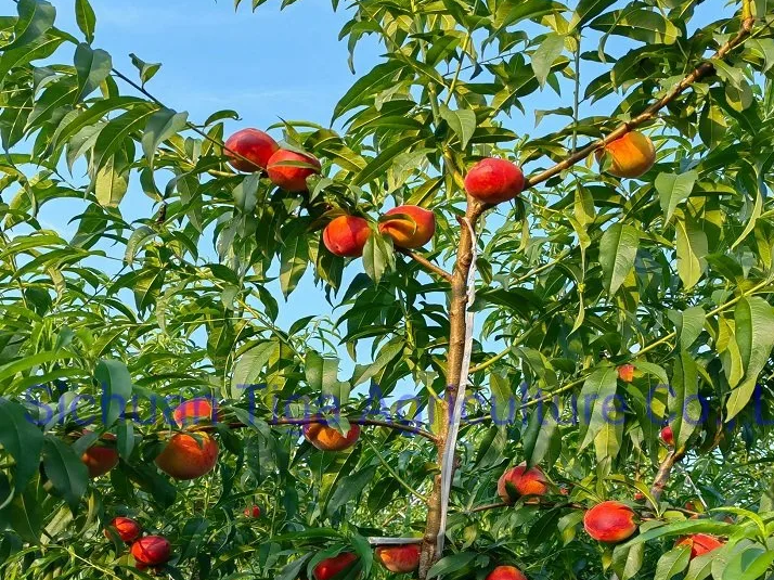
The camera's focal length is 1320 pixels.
**what is distance of the peach on branch seen at <189, 455> to the camera
Use m.**
1.52 meters.

**what is distance of the spot at <753, 9> to the camera
Use m.**
1.45 meters.

**what is distance of the spot at <622, 556> to the camera
Use m.**
1.50 meters.

**what is distance of the spot at <171, 440> to the camera
Use m.**
1.51 meters.

**what is distance of the spot at <335, 568> to the camera
Use m.**
1.53 meters.

**Distance of the peach on branch seen at <189, 455> relative to the spot at <171, 440> (m)?**
0.03 meters.

